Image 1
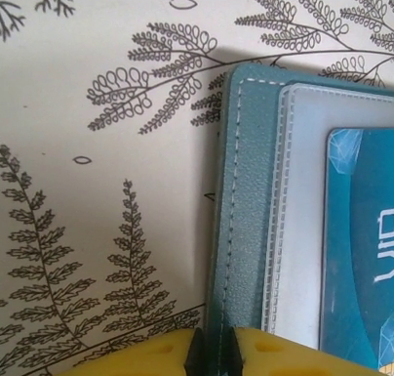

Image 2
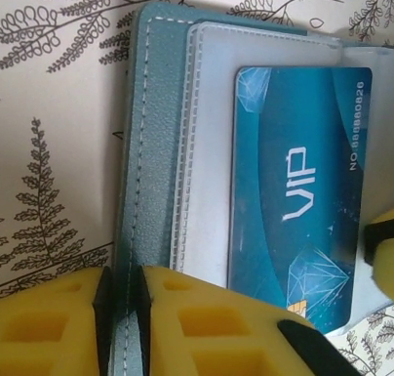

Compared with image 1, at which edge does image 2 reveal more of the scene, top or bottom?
bottom

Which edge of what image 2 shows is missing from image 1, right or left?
right

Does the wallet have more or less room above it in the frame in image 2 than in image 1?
less

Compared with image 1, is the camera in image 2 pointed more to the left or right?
right

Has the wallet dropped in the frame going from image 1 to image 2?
no

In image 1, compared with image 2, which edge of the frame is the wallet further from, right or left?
left

